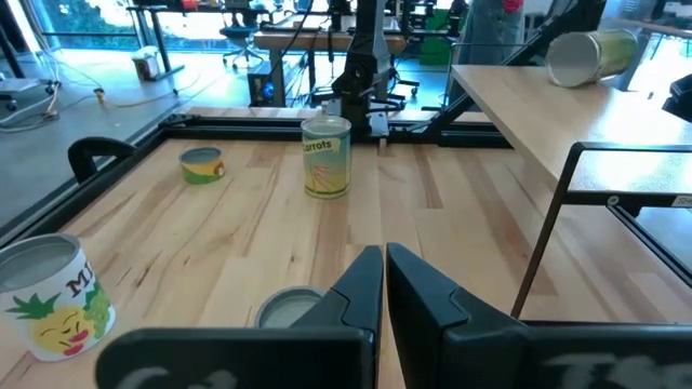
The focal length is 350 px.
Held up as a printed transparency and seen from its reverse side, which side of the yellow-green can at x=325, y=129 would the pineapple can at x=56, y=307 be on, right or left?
Right
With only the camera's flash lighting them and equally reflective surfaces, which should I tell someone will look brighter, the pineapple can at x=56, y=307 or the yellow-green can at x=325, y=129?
The pineapple can
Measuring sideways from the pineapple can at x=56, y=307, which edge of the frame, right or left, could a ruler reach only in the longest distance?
Right
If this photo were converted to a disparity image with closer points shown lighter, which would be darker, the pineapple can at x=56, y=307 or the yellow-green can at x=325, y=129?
The yellow-green can
